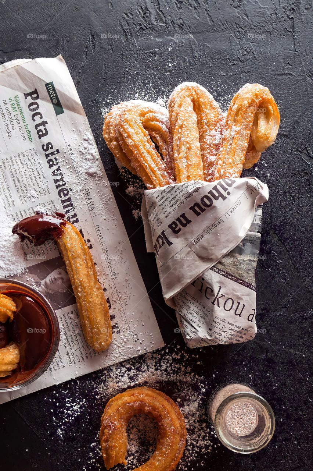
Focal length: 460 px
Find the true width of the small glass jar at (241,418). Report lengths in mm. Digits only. 48
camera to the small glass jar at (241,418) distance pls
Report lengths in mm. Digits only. 377
